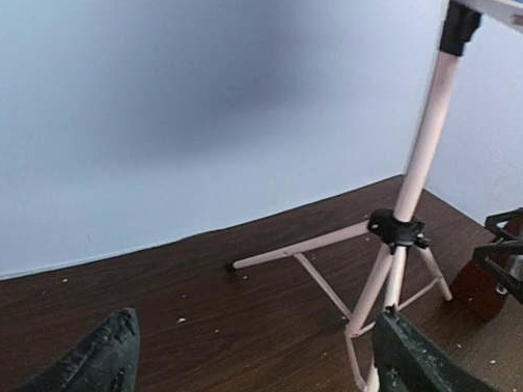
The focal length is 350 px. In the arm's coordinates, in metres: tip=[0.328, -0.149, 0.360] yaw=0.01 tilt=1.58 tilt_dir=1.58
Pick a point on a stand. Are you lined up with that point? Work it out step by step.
Stand: at (395, 226)
Where the gripper would land if lowered vertically: below the image
Error right in the image ≈ 0.147 m
Error up in the image ≈ 0.207 m
Image right, in the arm's axes = (cos(yaw), sin(yaw)) = (cos(0.01), sin(0.01)) = (1.000, 0.010)
Image up, in the arm's axes = (-sin(yaw), cos(yaw)) = (-0.010, 1.000)
Move = error right × image right + error up × image up = 0.147 × (1.000, 0.010) + 0.207 × (-0.010, 1.000) = (0.145, 0.208) m
Target = tip + move = (0.328, -0.149) + (0.145, 0.208) = (0.473, 0.059) m
Length of the move = √(0.145² + 0.208²) = 0.254 m
Lined up (within 0.02 m)? 0.254 ≥ 0.02, so no
